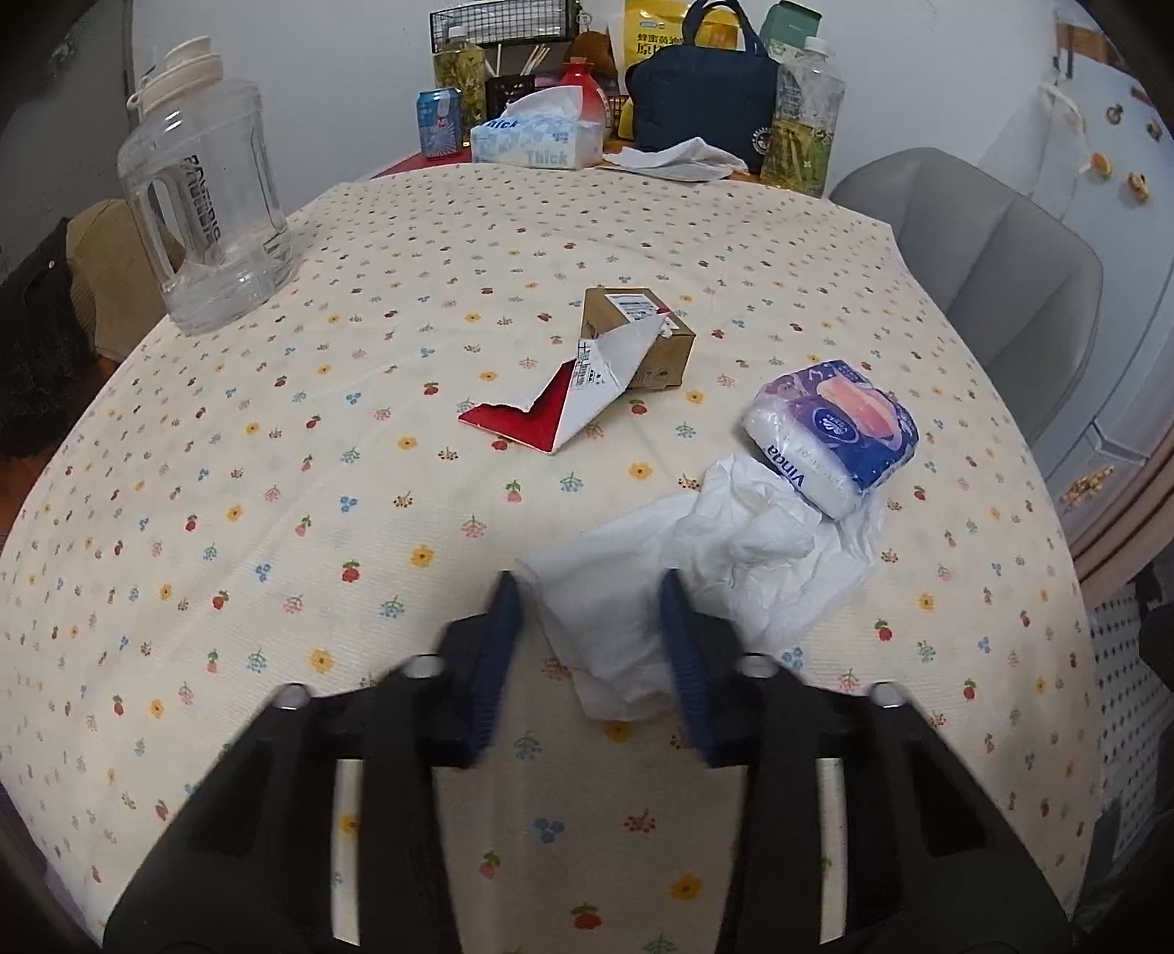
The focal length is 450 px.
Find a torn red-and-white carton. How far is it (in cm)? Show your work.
Location: (544, 419)
Edges: (503, 435), (657, 339)
Apparent size = √((657 - 503)² + (435 - 339)²) = 181 px
Real size ≈ 6.6 cm
Depth = focal length · real size / apparent size = 450 · 6.6 / 181 = 16.4 cm
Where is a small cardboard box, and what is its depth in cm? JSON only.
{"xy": [609, 310], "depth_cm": 17.5}
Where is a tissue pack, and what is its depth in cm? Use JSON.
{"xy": [825, 428], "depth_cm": 14.5}
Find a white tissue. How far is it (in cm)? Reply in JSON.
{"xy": [756, 555], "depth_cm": 12.8}
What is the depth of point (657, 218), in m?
0.330
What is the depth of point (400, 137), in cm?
73.9
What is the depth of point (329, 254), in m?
0.294
